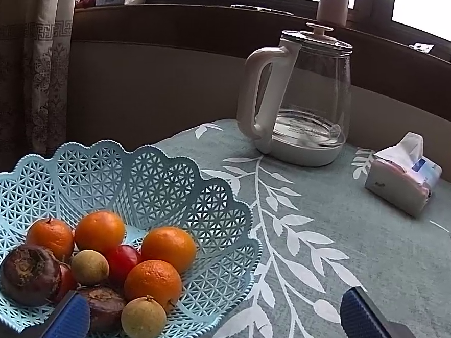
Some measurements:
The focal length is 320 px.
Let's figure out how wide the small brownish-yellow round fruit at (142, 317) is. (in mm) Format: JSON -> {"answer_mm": 26}
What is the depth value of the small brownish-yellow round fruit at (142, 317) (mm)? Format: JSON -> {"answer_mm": 168}
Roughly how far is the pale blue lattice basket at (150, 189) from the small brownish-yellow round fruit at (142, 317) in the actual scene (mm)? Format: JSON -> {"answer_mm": 155}
